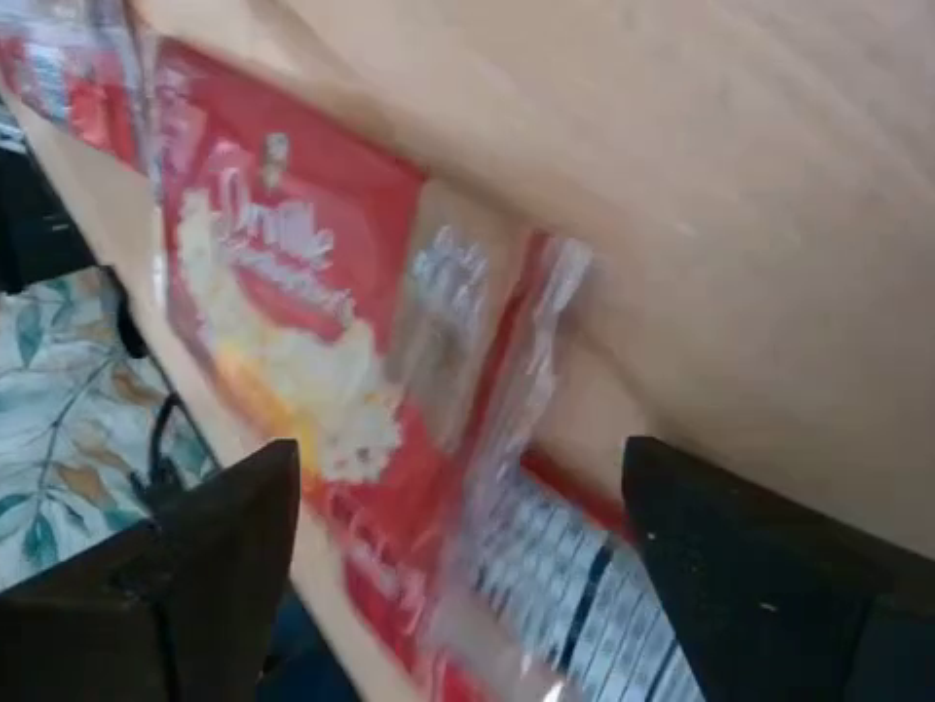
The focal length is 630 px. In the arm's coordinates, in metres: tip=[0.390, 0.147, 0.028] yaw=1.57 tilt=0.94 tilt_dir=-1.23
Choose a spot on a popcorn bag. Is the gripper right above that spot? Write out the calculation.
Popcorn bag: pixel (367, 295)
Going straight down, the gripper lands at: (527, 421)
Gap right in the picture ≈ -0.041 m
Gap up in the picture ≈ 0.010 m
Picture right, in the arm's axes = (cos(yaw), sin(yaw)) = (cos(1.57), sin(1.57)) = (0.001, 1.000)
Picture up, in the arm's axes = (-sin(yaw), cos(yaw)) = (-1.000, 0.001)
Move = gap right × picture right + gap up × picture up = -0.041 × (0.001, 1.000) + 0.010 × (-1.000, 0.001) = (-0.010, -0.041) m
Target = tip + move = (0.390, 0.147) + (-0.010, -0.041) = (0.380, 0.106) m
Length of the move = √((-0.010)² + (-0.041)²) = 0.042 m
Lined up (within 0.02 m)? 0.042 ≥ 0.02, so no
